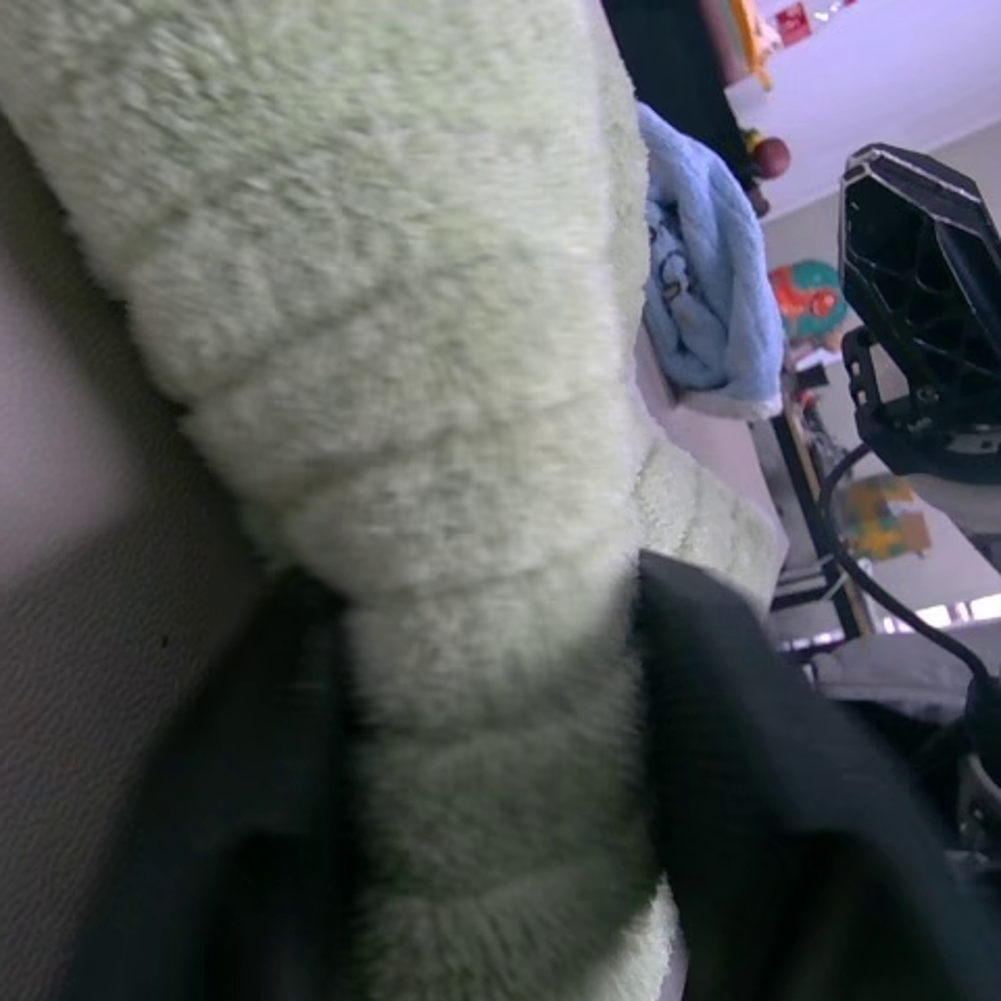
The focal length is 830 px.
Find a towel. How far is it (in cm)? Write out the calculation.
Location: (712, 311)
Opposite edges: (708, 149), (716, 413)
Span in pixels = sqrt((716 - 708)^2 + (413 - 149)^2) = 264 px
Real span ≈ 12.8 cm
Distance from the camera = focal length * real span / span in pixels = 830 * 12.8 / 264 = 40.2 cm
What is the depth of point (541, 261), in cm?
6.8
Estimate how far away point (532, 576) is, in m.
0.068
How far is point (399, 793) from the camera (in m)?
0.069
